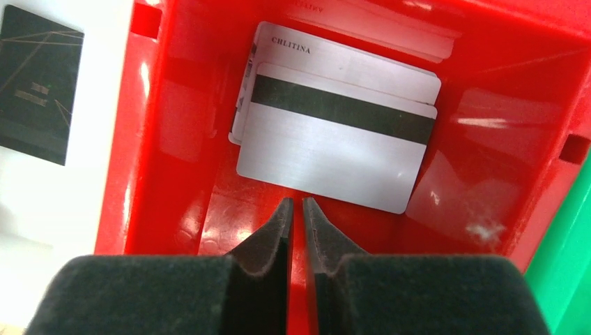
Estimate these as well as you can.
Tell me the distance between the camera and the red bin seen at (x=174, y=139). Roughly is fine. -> 10cm
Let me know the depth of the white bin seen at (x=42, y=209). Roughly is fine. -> 16cm
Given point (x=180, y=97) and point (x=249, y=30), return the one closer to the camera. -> point (x=180, y=97)
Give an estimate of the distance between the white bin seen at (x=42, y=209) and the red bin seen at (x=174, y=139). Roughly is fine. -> 12cm
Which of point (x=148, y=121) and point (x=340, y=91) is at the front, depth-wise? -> point (x=148, y=121)
